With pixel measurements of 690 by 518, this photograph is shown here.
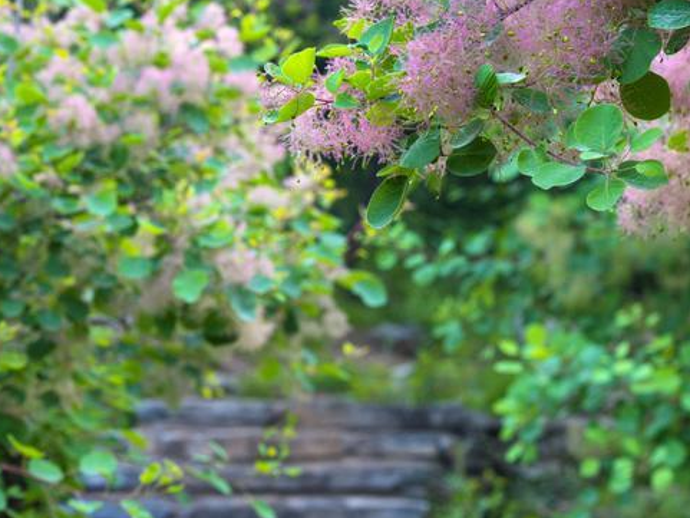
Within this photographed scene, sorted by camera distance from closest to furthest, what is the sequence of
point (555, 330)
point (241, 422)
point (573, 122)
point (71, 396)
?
point (573, 122), point (71, 396), point (555, 330), point (241, 422)

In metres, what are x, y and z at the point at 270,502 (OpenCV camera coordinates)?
(-0.31, 1.02, 4.50)

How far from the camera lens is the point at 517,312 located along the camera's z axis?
4.17m

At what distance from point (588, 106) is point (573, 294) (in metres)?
3.04

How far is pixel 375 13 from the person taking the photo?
41.6 inches

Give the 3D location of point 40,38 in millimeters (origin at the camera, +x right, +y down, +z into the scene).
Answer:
(-706, -513, 2496)

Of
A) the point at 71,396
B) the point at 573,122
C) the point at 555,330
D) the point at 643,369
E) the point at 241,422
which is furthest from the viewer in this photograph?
the point at 241,422

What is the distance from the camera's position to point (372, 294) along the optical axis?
2536 millimetres

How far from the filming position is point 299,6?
5.68 metres

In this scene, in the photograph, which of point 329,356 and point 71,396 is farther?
point 329,356

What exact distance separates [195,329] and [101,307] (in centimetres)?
21

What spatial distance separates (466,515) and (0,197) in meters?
2.96

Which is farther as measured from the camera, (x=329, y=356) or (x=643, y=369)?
(x=329, y=356)

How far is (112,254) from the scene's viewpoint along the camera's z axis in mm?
2256

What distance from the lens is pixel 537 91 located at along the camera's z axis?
39.4 inches

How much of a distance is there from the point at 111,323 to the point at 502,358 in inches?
141

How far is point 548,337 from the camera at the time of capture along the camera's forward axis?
12.2 feet

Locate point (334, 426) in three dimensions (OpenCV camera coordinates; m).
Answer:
(-0.05, 0.83, 5.31)

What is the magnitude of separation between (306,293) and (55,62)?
78 centimetres

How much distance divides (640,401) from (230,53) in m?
1.98

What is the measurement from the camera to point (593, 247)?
13.1 feet

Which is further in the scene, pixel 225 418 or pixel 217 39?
pixel 225 418

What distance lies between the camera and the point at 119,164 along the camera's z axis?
2228mm
